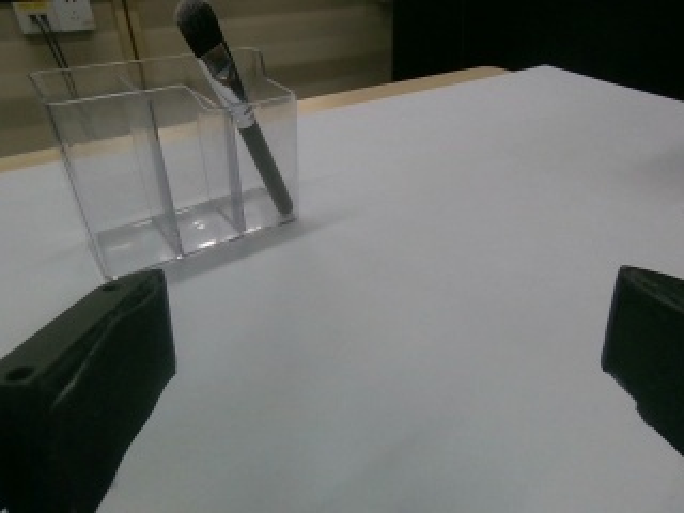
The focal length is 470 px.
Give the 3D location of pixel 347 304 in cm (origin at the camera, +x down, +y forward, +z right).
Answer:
(2.6, 25.1, 0.3)

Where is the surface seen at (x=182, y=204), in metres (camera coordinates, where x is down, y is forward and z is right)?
(-0.029, 0.259, -0.089)

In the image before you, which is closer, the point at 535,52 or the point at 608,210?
the point at 608,210

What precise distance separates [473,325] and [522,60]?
1309 mm

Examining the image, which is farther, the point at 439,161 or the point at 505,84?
the point at 505,84

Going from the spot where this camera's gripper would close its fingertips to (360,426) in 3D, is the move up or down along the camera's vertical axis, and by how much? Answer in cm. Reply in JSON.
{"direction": "down", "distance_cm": 6.3}

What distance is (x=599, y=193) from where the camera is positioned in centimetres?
36.4

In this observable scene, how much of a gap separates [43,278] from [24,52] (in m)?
1.23

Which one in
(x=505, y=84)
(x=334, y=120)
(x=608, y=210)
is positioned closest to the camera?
(x=608, y=210)

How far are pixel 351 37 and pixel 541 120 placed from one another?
148.6 cm

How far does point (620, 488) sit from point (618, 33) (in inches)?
46.92

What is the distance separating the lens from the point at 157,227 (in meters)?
0.26

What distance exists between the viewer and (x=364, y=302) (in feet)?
0.83

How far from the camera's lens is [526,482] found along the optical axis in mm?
173

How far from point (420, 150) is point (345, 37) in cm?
154.0

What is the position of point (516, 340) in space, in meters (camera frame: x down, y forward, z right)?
(0.042, 0.232, 0.087)

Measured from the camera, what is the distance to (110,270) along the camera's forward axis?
25.5 cm

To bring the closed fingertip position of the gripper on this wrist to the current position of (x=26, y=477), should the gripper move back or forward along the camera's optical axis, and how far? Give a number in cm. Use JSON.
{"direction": "back", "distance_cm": 5.6}

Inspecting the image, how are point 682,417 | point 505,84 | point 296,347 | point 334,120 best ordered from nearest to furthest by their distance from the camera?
point 682,417
point 296,347
point 334,120
point 505,84

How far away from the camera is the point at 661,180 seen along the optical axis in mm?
384

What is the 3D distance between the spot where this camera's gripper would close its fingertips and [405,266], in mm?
170

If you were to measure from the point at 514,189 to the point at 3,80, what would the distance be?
134.1cm

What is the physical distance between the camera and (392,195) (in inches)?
13.83

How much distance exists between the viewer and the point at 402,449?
0.18 m

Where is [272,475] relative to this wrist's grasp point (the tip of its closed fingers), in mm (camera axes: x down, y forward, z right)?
(74, 59, -36)

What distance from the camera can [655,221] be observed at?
32.9 cm

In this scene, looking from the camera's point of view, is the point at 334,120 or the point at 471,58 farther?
the point at 471,58
